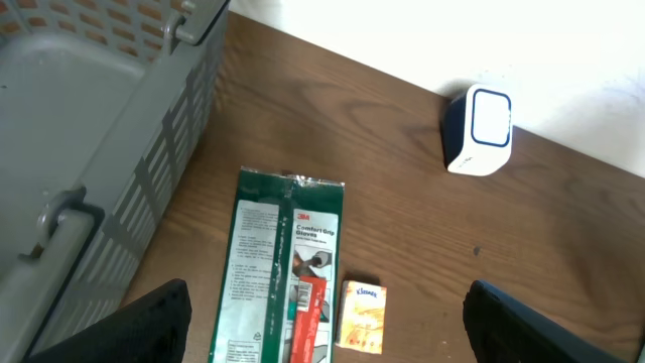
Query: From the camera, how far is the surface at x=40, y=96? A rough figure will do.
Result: The camera is 38 centimeters from the surface at x=40, y=96.
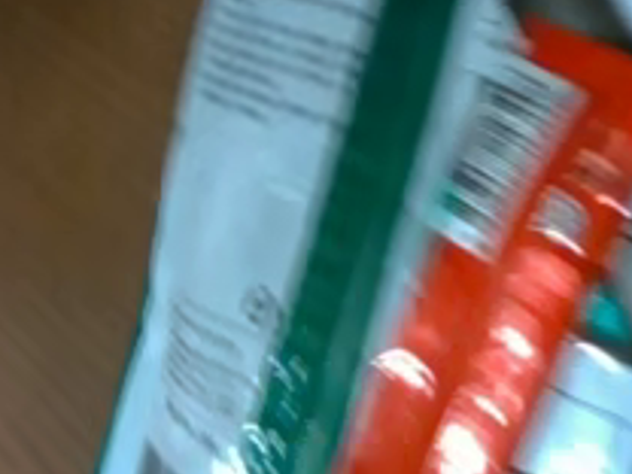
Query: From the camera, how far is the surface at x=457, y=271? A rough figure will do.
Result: The camera is 18 centimeters from the surface at x=457, y=271.
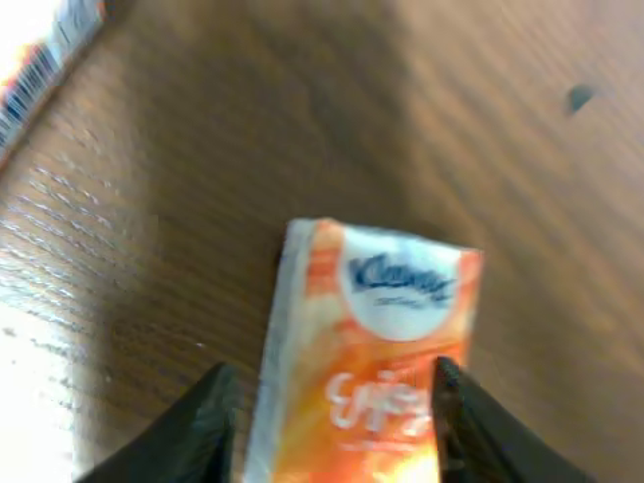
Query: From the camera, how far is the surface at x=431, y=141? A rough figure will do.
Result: The camera is 15 centimeters from the surface at x=431, y=141.
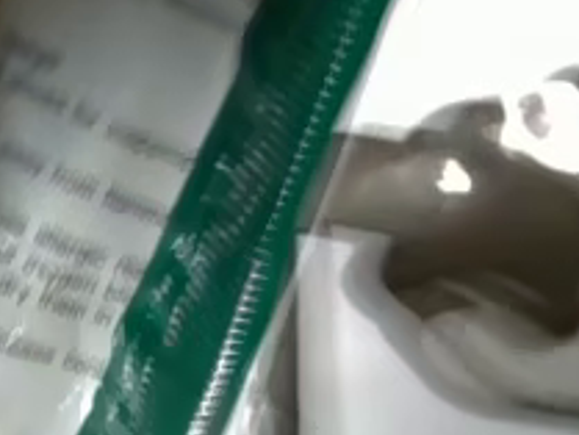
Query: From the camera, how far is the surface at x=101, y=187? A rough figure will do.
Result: The camera is 12 centimeters from the surface at x=101, y=187.
